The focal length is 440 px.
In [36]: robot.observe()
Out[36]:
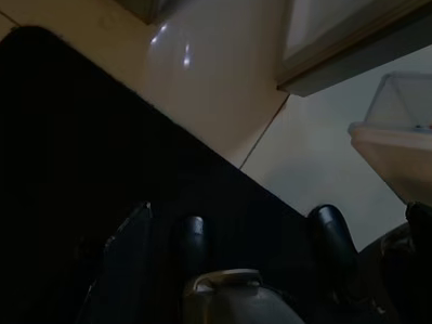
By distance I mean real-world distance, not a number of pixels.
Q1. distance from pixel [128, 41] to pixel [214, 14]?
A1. approximately 14.4 cm

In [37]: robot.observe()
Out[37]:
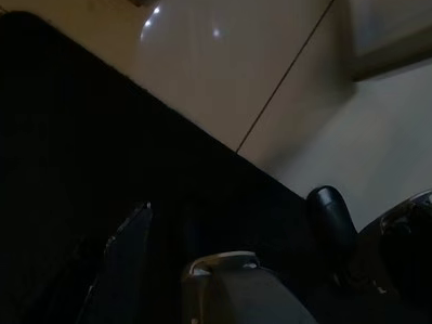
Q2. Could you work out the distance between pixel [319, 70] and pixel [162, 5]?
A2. approximately 27.3 cm

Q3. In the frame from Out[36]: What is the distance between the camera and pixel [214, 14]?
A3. approximately 71.2 cm

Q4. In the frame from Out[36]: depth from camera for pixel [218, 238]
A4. approximately 69.4 cm

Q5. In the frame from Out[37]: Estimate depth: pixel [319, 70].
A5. approximately 72.7 cm

